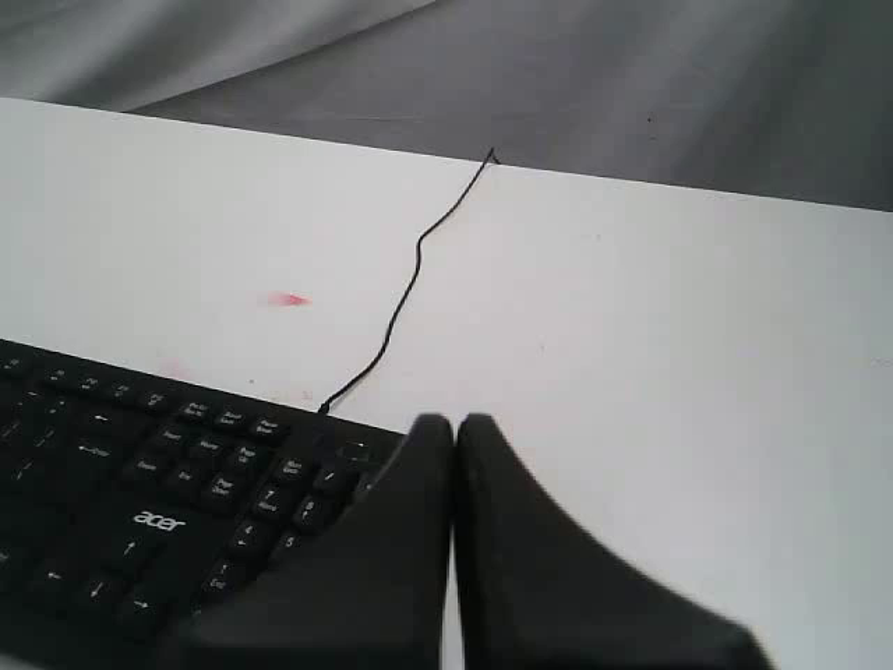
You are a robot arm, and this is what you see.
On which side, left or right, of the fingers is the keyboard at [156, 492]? The answer is left.
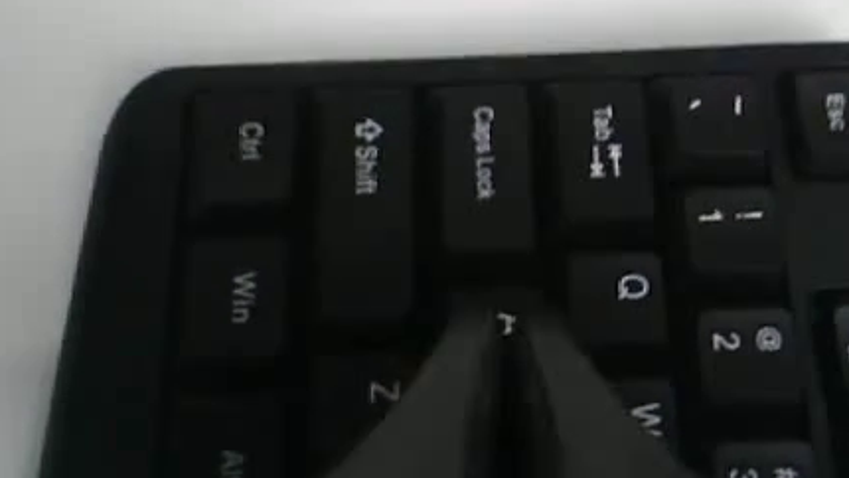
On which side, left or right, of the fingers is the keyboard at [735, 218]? The answer is right.
